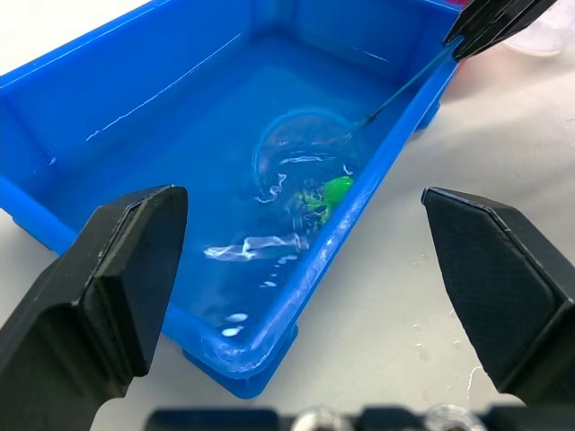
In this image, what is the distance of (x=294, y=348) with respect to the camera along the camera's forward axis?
0.192 m

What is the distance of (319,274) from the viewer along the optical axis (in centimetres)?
13.4

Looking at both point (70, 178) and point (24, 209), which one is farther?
point (70, 178)

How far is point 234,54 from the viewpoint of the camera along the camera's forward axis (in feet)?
1.008

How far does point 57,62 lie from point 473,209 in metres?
0.212

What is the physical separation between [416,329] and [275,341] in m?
0.116

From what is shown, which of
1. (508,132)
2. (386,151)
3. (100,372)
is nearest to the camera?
(100,372)

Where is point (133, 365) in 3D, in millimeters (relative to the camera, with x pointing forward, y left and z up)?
(66, 29, -29)

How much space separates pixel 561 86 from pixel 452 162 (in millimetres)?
180

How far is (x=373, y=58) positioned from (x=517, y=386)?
294mm

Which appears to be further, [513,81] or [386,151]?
[513,81]

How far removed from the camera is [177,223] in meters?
0.090

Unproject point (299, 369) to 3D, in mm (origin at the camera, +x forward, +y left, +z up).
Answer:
(187, -8, -83)

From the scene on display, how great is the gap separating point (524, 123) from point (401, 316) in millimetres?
235

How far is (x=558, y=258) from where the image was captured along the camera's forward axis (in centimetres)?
6.2

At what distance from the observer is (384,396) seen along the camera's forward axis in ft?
0.592

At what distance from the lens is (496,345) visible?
0.069 metres

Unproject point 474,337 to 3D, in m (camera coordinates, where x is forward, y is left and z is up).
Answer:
(0.076, -0.041, -0.027)

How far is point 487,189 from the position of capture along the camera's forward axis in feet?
0.884

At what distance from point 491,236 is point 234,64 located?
0.930 feet

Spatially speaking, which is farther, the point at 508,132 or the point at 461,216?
the point at 508,132

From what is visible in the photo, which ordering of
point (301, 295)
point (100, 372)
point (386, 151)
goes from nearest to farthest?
1. point (100, 372)
2. point (301, 295)
3. point (386, 151)

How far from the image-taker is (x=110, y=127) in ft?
0.771
